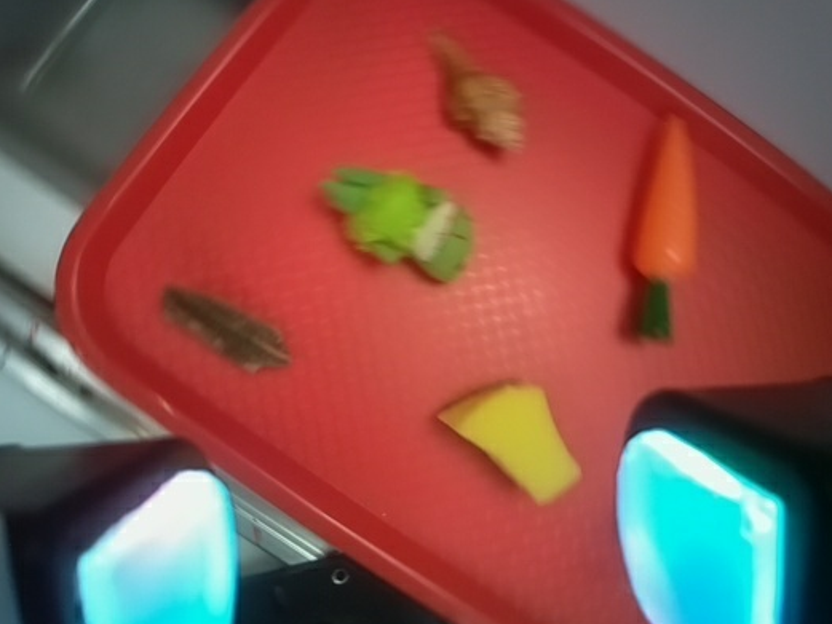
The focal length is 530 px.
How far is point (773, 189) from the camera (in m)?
0.292
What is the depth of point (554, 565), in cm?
25.8
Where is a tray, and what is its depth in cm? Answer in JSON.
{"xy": [792, 348], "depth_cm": 28.6}
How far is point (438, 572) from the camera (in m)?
0.246
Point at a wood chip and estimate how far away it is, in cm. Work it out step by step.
Position in the image: (227, 331)
Edge pixels: (163, 300), (287, 362)
Size in the image = √((287 − 163)² + (362 − 300)²) = 139 px
Real size ≈ 6.5 cm
Distance = focal length × real size ÷ size in the image = 530 × 6.5 ÷ 139 = 24.8 cm
